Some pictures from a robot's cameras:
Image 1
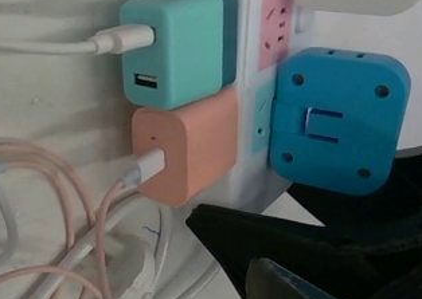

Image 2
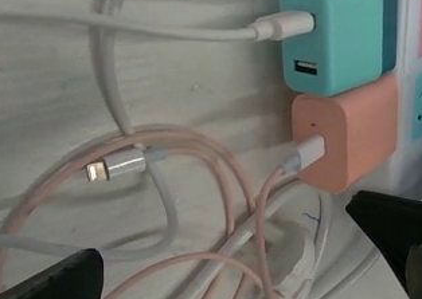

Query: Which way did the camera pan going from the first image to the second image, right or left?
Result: left
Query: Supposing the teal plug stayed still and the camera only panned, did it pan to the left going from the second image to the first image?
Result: no
